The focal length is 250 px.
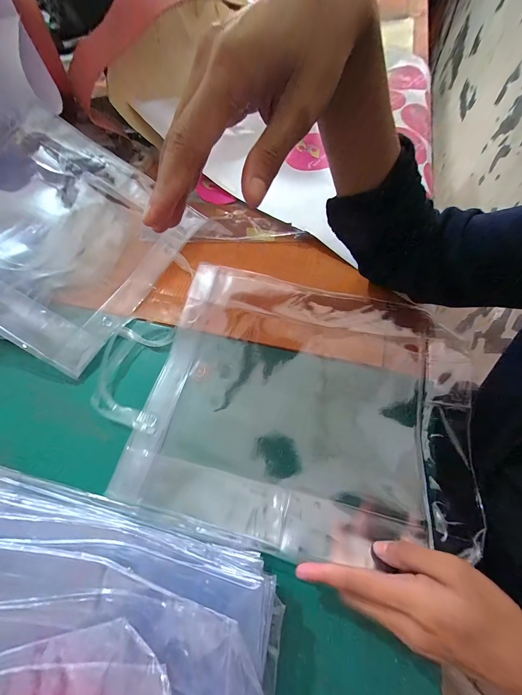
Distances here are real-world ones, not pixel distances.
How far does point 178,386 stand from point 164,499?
108mm

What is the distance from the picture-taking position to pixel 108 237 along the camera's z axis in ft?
1.161

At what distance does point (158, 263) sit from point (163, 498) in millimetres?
287

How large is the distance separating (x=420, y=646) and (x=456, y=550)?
0.072 meters

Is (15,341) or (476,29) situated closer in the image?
(15,341)

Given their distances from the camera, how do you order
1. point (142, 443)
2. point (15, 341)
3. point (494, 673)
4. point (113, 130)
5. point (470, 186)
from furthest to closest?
point (470, 186)
point (113, 130)
point (15, 341)
point (142, 443)
point (494, 673)

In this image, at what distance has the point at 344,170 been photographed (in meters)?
0.214

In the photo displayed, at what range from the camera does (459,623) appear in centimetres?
15.1

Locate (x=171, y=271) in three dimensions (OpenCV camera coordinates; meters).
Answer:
(-0.125, -0.106, 0.354)

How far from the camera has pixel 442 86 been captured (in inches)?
59.82

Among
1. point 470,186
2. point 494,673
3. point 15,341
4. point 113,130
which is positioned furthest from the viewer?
point 470,186

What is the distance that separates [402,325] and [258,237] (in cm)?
22.9

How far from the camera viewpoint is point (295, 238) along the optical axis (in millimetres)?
355

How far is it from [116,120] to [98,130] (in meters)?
0.034

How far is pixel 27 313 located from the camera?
11.65 inches

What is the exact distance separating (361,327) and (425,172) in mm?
328

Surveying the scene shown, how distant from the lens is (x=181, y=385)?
0.285 metres

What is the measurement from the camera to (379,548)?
198mm

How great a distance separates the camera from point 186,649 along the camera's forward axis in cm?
17.2

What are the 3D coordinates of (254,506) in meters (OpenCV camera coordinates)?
(-0.006, 0.145, 0.232)

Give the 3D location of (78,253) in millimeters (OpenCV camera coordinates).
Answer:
(-248, -127, 345)

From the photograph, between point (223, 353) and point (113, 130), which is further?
point (113, 130)
